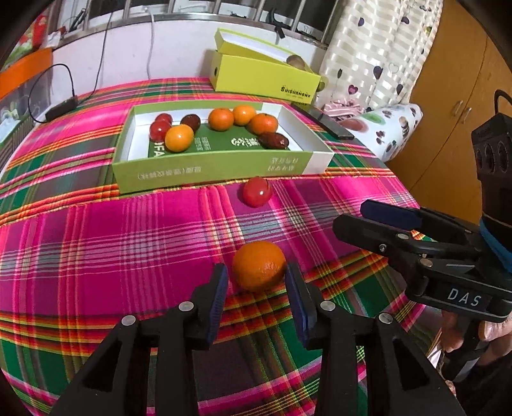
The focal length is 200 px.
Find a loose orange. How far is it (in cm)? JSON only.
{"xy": [258, 270], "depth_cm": 11.6}
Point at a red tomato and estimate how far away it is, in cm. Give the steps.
Location: (257, 191)
Opposite edges: (245, 203), (268, 181)
Size in pixels = √((268 − 245)² + (203 − 181)²) = 32 px
True size ≈ 2.9 cm
Depth = focal length × true size ÷ size in pixels = 200 × 2.9 ÷ 32 = 18.1 cm
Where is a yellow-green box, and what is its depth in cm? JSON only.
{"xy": [266, 75], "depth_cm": 38.7}
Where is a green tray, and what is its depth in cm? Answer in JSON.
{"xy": [211, 168], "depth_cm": 17.7}
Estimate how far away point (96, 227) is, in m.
0.130
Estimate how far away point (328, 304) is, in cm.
7.8
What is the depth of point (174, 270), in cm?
13.1
